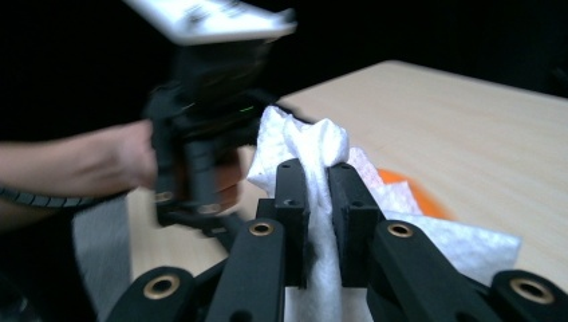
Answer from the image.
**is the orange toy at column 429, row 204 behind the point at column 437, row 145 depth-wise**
no

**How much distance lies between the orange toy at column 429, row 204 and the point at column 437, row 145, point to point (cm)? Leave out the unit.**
11.4

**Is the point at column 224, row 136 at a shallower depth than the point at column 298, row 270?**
no

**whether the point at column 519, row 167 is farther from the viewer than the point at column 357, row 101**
no

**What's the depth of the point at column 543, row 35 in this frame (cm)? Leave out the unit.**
125.7

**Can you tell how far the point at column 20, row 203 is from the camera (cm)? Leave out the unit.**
26.7

